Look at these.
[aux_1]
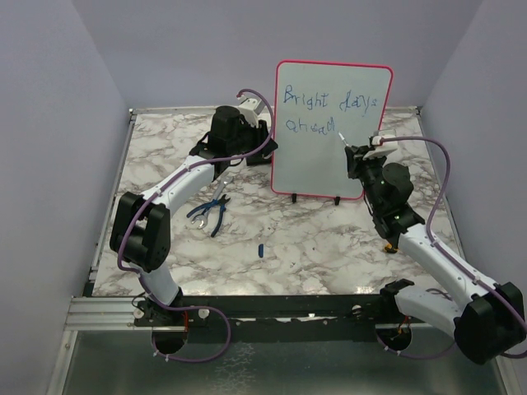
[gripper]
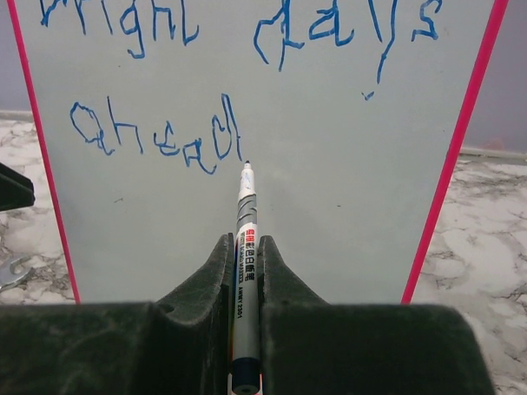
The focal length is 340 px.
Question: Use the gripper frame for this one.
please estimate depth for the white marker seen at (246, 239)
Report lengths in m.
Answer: 0.141

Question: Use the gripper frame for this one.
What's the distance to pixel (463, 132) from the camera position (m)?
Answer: 0.181

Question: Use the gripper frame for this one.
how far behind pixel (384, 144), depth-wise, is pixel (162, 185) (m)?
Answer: 0.058

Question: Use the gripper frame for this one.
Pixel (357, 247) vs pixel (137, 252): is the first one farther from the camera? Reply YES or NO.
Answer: NO

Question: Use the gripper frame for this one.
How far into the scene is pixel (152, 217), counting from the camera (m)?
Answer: 0.268

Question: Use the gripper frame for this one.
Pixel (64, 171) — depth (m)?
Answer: 0.277

